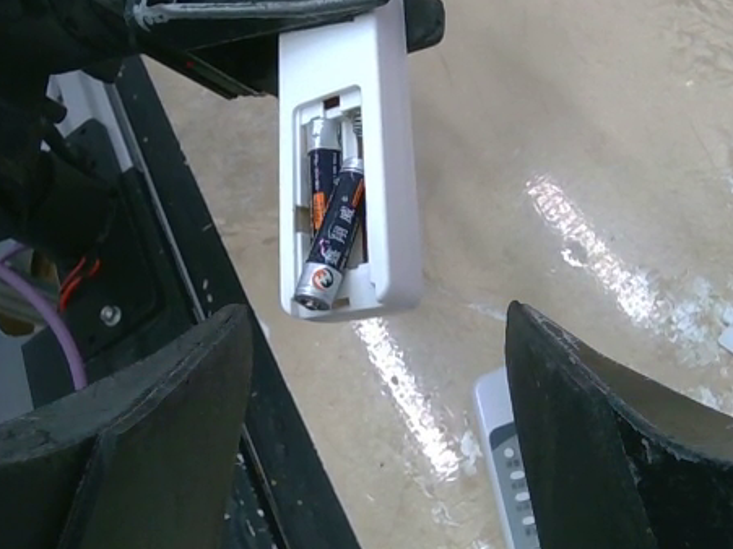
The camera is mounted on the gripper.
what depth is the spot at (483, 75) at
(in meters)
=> 0.38
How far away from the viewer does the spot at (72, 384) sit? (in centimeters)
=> 42
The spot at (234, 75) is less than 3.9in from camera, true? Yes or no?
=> No
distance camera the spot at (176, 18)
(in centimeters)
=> 19
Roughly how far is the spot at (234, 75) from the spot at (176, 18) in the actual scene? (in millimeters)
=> 39
